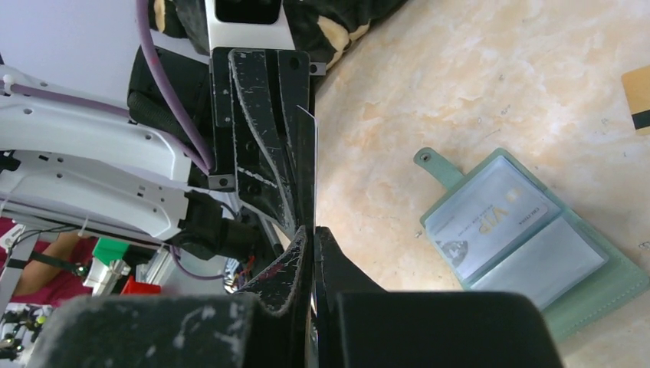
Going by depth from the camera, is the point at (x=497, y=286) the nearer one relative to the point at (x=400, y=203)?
yes

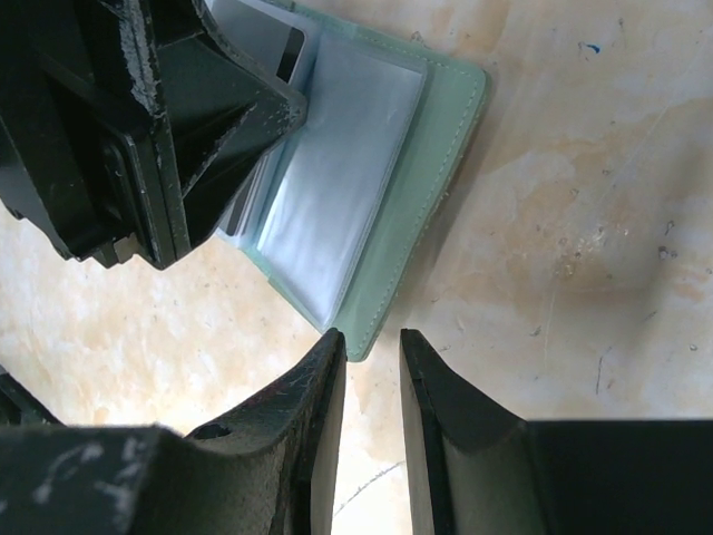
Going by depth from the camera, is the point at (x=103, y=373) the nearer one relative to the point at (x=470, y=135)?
no

